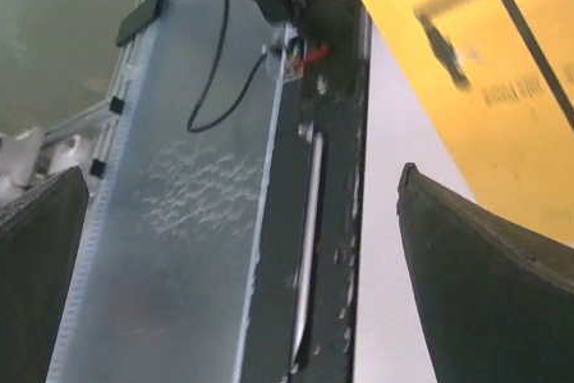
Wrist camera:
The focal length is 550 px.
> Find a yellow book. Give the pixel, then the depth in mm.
(569, 69), 257 millimetres
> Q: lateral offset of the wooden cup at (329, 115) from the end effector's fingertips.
I can't spot any wooden cup.
